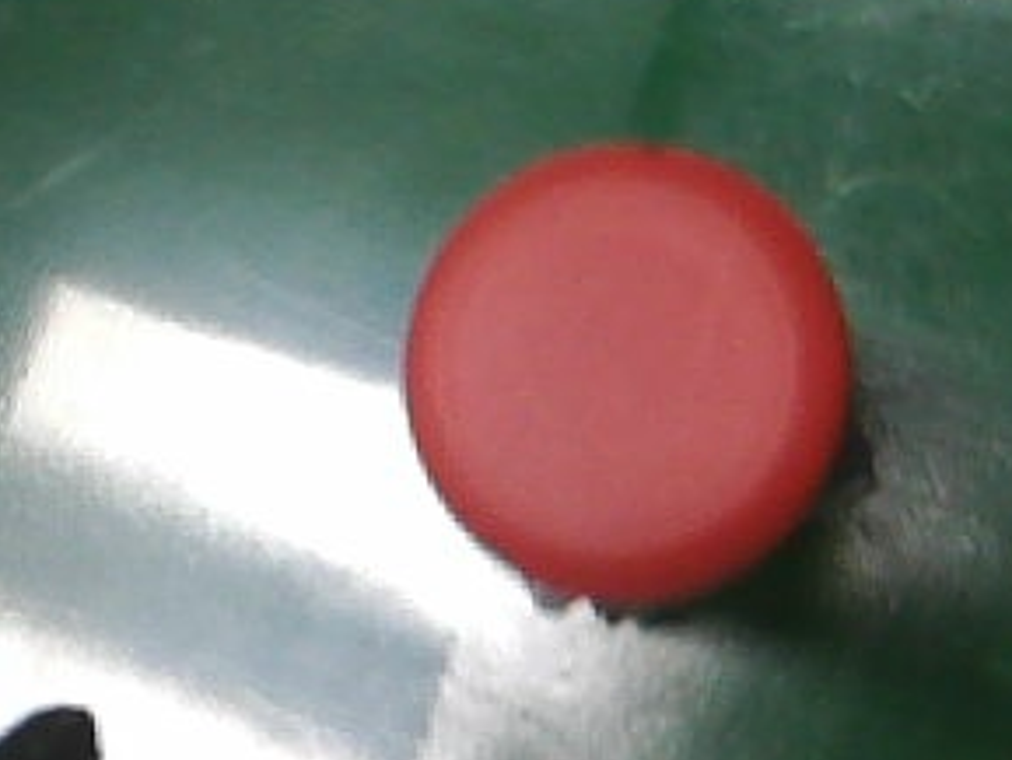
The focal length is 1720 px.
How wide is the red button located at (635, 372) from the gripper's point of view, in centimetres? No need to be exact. It's about 4 centimetres across.
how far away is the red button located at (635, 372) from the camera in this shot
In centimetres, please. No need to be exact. Approximately 14 centimetres.
